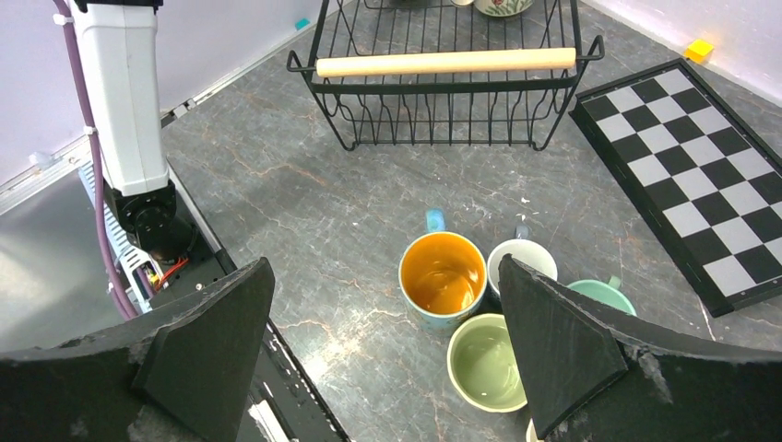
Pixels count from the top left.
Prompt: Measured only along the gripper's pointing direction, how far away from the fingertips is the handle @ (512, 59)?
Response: Still 27.0 cm.

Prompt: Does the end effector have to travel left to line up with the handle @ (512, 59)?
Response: no

